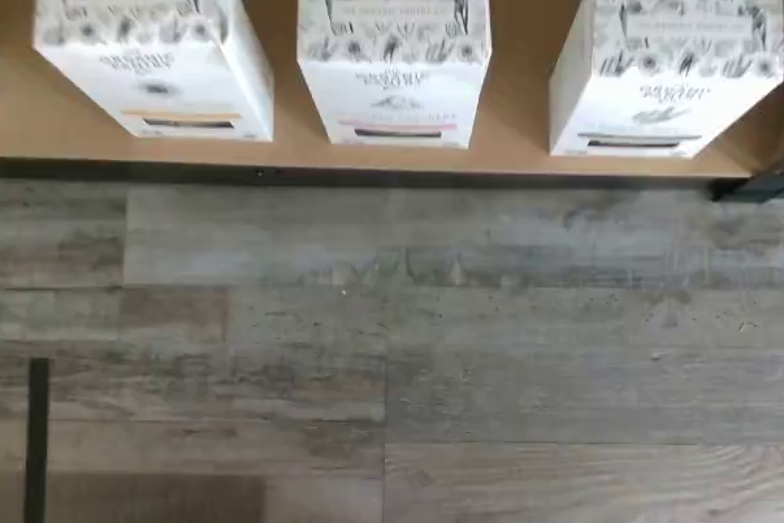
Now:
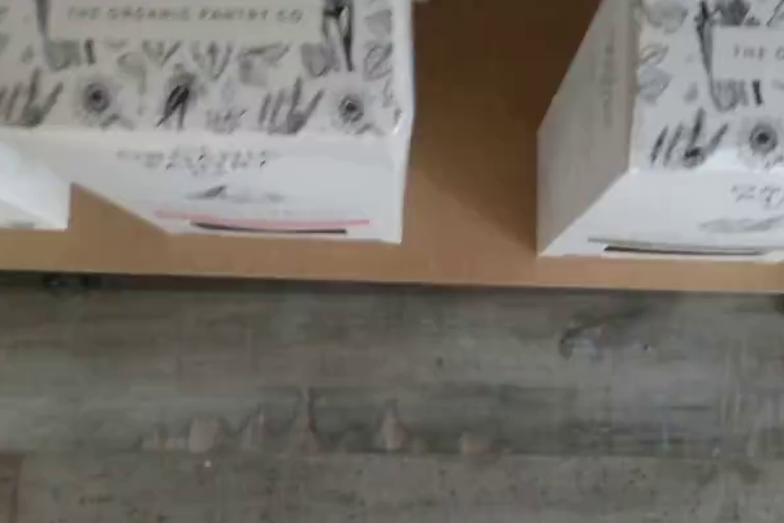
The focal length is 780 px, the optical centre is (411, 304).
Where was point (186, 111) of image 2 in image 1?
[393, 53]
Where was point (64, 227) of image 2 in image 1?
[271, 139]
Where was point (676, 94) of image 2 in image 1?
[610, 44]
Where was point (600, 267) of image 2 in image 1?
[587, 161]
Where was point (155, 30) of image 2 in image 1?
[380, 18]
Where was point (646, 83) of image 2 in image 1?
[598, 39]
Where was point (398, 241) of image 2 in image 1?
[467, 148]
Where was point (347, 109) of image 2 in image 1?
[465, 51]
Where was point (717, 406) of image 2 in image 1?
[662, 257]
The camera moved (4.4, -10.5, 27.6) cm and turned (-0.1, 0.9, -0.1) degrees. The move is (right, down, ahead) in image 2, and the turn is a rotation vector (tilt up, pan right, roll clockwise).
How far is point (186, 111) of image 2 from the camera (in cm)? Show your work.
In image 1: (393, 53)
Lens distortion: small
Without the rotation = (393, 53) rotated by (0.1, -0.9, 0.1) degrees = (381, 51)
Shift in x = 381 - 186 = 195 px
Pixels from centre = 381 - 411 = -30 px
Depth = (focal length * move right - pixels from centre * move ahead) / shift = (780 * 4.4 - (-30) * 27.6) / 195 = (3432 - (-828)) / 195 = 4260 / 195 = 21.8 cm
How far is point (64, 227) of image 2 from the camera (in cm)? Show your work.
In image 1: (271, 139)
Lens distortion: small
Without the rotation = (271, 139) rotated by (0.1, -0.9, 0.1) degrees = (259, 137)
Shift in x = 259 - 64 = 195 px
Pixels from centre = 259 - 411 = -152 px
Depth = (focal length * move right - pixels from centre * move ahead) / shift = (780 * 4.4 - (-152) * 27.6) / 195 = (3432 - (-4195.2)) / 195 = 7627.2 / 195 = 39.1 cm
